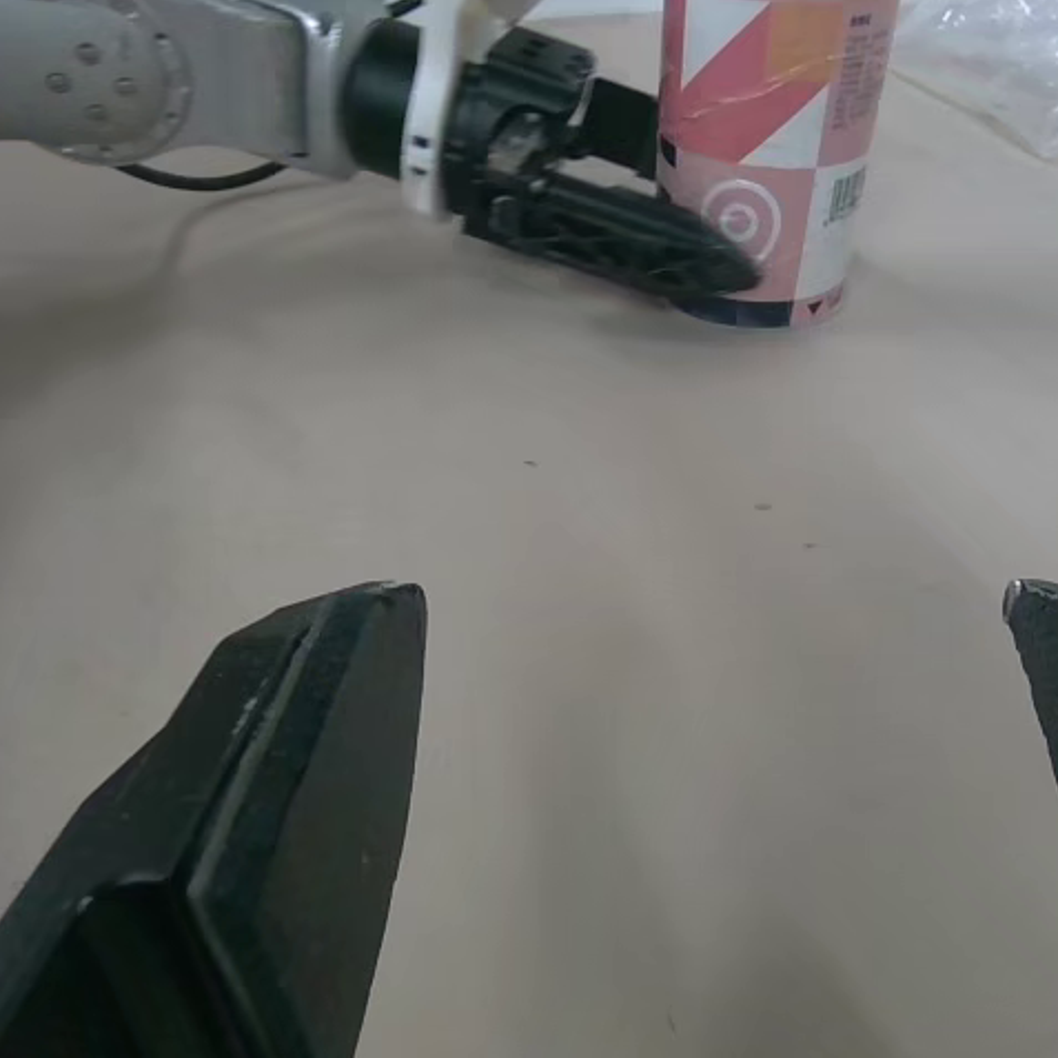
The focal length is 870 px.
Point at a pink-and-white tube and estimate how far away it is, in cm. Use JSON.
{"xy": [770, 94], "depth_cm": 22.8}
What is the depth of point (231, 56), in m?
0.253
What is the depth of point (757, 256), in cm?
25.7
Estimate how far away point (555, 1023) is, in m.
0.117
